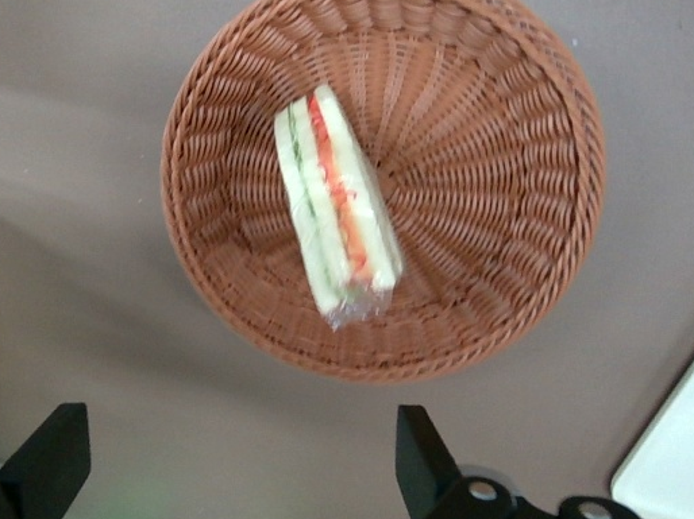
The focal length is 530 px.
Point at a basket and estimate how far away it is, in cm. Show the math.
Location: (500, 89)
Edges: (163, 157), (603, 185)
Span in pixels = √((603 - 163)² + (185 - 157)²) = 441 px
Real span ≈ 28.7 cm
Depth = focal length · real span / span in pixels = 530 · 28.7 / 441 = 34.5 cm
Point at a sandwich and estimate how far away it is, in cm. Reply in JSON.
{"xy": [335, 204], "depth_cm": 31.7}
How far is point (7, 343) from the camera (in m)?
0.525
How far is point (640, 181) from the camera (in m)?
0.372
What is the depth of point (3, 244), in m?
0.481
